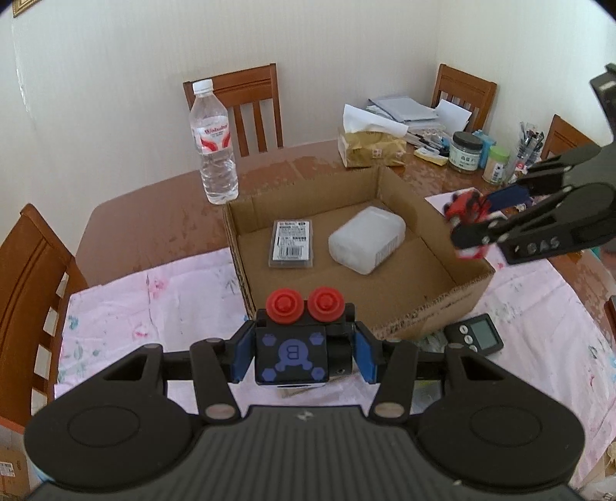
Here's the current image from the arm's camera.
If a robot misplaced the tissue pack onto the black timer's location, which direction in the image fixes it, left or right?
Left.
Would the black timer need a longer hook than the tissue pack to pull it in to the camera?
No.
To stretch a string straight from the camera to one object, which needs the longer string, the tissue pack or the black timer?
The tissue pack.
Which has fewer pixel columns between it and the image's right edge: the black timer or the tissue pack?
The black timer.
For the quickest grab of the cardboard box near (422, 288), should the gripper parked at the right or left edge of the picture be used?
Right.
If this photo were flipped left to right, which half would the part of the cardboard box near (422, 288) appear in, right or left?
Left.
